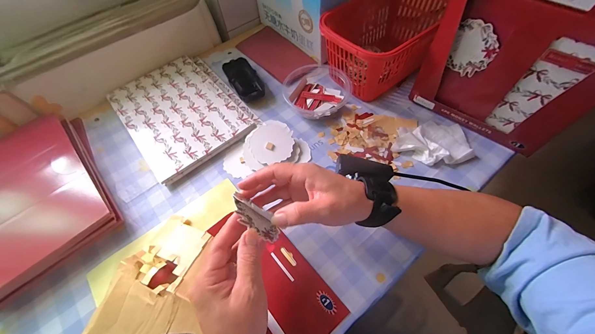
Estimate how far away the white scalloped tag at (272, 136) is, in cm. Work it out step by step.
Edges: (248, 142), (294, 142)
Physical size ≈ 7.4 cm
Size in the image = 294 - 248 = 46 px
Focal length ≈ 250 px
Distance from the camera = focal length · physical size / size in the image = 250 · 7.4 / 46 = 40.2 cm
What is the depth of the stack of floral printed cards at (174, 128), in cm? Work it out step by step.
Edges: (141, 156), (236, 94)
Physical size ≈ 20.9 cm
Size in the image = √((236 - 141)² + (156 - 94)²) = 113 px
Distance from the camera = focal length · physical size / size in the image = 250 · 20.9 / 113 = 46.2 cm
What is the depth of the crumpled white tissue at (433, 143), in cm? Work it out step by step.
Edges: (391, 150), (470, 146)
Physical size ≈ 12.4 cm
Size in the image = √((470 - 391)² + (150 - 146)²) = 79 px
Distance from the camera = focal length · physical size / size in the image = 250 · 12.4 / 79 = 39.2 cm
